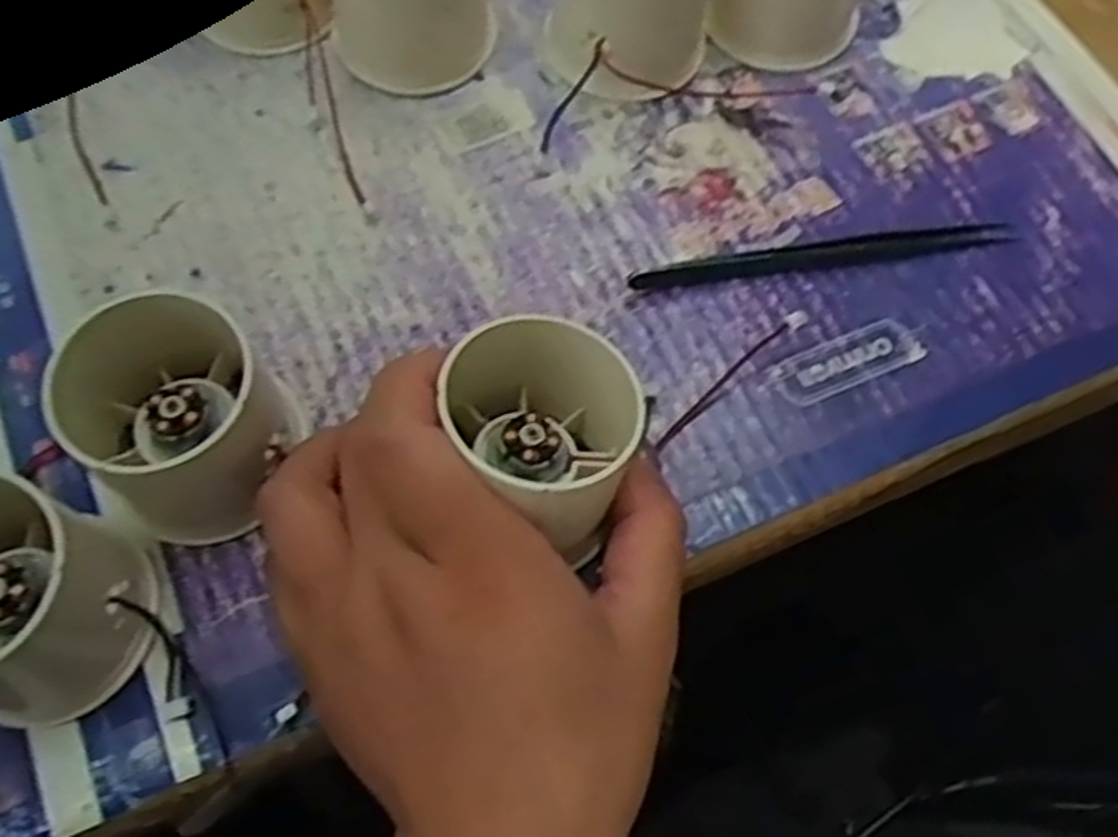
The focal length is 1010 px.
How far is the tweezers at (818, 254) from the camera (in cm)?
32.2
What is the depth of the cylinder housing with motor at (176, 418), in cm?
26.9
